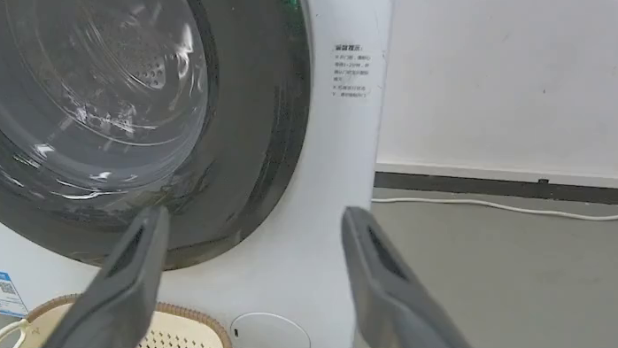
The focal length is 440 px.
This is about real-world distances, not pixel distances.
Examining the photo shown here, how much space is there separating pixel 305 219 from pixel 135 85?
23.9 centimetres

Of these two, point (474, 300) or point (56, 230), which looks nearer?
point (56, 230)

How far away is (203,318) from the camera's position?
53.8cm

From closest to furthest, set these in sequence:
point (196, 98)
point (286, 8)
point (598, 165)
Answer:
point (286, 8) → point (196, 98) → point (598, 165)

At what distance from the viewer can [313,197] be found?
453 millimetres

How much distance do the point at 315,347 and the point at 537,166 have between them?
2.228ft

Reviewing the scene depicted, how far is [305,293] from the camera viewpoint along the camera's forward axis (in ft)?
1.747

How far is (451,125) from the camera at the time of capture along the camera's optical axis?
979 mm

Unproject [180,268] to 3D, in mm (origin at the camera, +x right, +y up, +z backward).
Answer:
(-149, -110, -484)

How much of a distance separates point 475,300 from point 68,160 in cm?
69.3

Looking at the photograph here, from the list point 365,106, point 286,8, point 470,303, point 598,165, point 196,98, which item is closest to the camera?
point 286,8

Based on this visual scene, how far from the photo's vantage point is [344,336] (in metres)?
0.564

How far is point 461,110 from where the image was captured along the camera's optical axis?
37.79 inches

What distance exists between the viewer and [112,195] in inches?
18.73

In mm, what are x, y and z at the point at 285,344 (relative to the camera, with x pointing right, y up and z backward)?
(-33, -236, -591)

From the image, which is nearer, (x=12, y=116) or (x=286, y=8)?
(x=286, y=8)

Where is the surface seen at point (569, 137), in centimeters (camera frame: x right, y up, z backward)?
(52.5, 7.3, -96.5)

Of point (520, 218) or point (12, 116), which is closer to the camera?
point (12, 116)

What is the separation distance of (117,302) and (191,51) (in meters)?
0.384

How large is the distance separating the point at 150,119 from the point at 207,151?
0.386 feet

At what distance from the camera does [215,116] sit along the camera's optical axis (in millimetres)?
390

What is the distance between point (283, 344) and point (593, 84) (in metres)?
0.764

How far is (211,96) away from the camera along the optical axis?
1.270 ft
